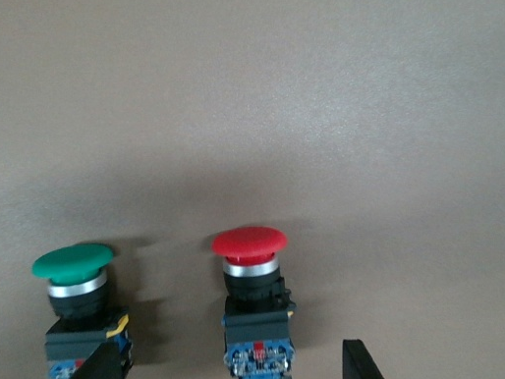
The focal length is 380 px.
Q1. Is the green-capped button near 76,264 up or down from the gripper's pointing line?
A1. up

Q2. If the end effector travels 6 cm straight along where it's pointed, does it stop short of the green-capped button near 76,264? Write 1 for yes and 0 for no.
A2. 0

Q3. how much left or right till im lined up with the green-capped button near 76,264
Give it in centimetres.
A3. left: 8.1 cm

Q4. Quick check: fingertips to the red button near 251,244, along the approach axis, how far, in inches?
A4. around 1.4 in

